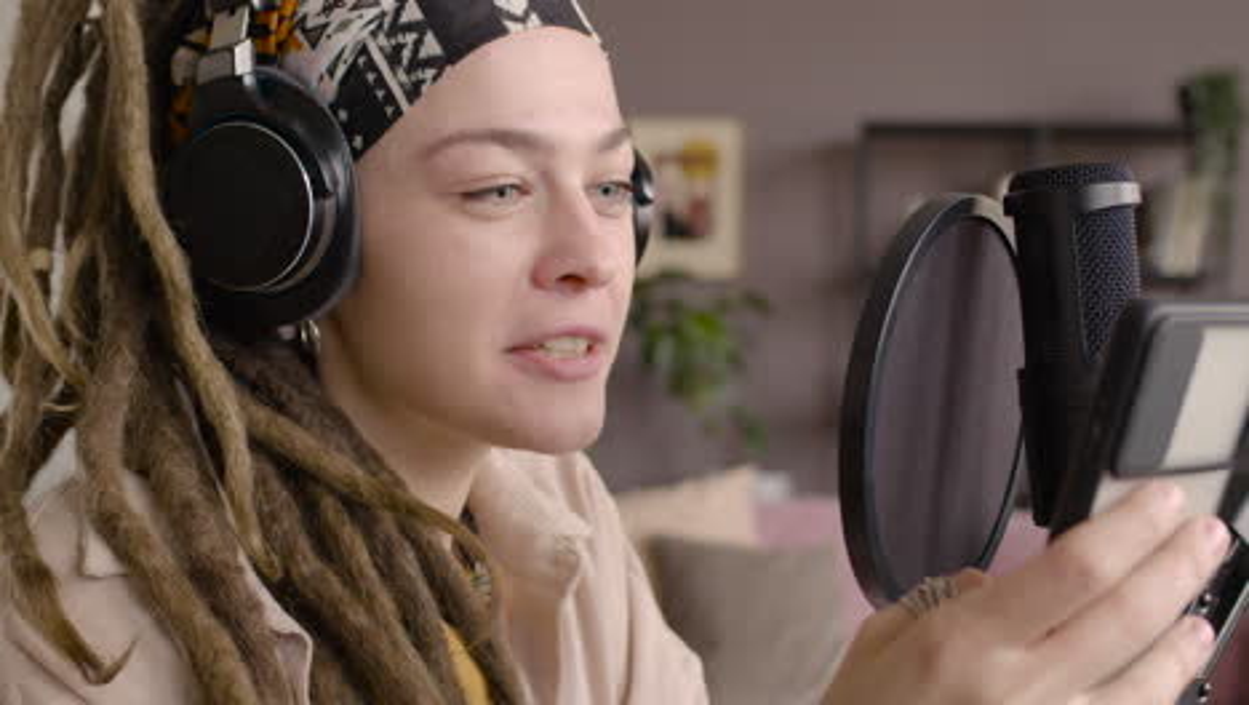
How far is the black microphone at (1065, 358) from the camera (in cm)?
64.0
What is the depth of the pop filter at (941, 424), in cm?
69.9
